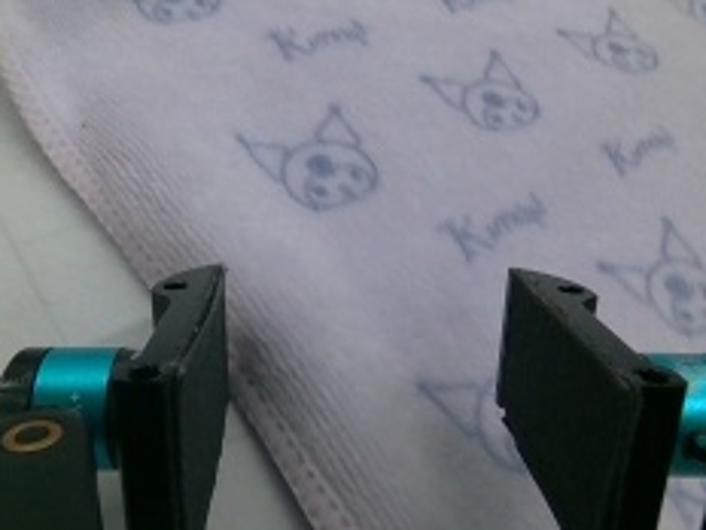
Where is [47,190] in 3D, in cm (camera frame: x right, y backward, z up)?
(-5.7, -11.9, 1.4)

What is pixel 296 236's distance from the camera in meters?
0.121

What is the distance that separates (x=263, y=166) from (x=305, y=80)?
34mm

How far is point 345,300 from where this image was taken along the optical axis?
0.114 metres

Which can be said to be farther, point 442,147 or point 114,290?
point 442,147

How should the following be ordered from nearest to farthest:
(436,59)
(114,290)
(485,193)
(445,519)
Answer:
(445,519), (114,290), (485,193), (436,59)

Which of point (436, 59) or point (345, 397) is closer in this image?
point (345, 397)

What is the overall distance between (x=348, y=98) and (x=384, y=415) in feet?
0.279

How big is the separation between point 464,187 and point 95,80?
81 millimetres

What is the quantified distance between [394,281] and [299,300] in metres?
0.021

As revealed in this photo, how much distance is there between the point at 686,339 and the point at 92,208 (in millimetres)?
118

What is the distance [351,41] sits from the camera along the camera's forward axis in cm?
16.9

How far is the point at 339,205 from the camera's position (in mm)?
132

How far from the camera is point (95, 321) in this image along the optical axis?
10.8cm

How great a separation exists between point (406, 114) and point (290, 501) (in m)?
0.102

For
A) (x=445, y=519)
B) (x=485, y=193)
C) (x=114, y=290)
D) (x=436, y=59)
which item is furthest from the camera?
(x=436, y=59)

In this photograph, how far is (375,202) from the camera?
0.445 feet

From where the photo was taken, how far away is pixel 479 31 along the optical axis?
0.188 meters

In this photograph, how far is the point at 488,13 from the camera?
194 millimetres

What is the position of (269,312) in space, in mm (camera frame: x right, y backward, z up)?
(-13, -104, -8)

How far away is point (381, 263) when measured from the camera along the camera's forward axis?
0.408 feet

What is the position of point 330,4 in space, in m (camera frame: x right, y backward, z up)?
(-0.006, -0.175, 0.068)
